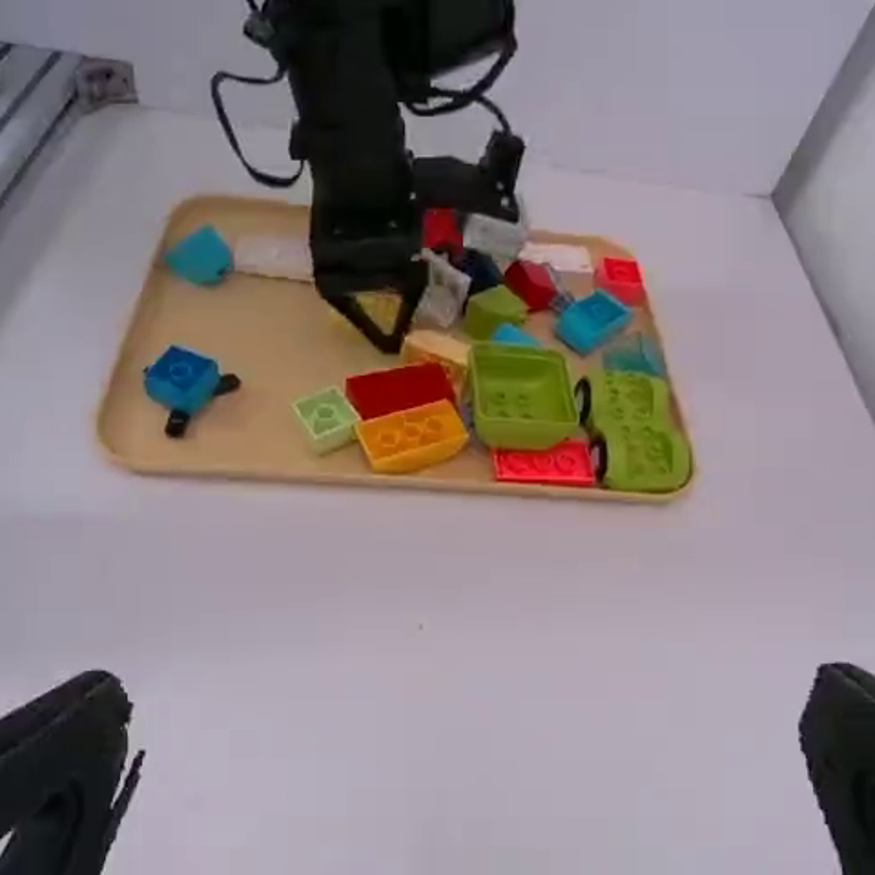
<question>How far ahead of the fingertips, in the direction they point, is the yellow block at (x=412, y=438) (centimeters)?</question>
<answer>32.1 cm</answer>
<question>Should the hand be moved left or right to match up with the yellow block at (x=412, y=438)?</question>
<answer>left</answer>
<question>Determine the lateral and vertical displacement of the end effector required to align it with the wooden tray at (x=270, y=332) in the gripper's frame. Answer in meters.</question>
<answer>left: 0.138 m / down: 0.074 m</answer>
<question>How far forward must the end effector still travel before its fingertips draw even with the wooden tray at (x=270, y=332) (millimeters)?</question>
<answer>412 mm</answer>
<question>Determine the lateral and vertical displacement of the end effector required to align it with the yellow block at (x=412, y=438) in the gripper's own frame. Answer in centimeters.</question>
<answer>left: 3.4 cm / down: 11.2 cm</answer>
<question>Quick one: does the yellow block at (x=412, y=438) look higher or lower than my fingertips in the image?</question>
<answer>higher</answer>
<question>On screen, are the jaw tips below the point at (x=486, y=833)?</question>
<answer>no</answer>
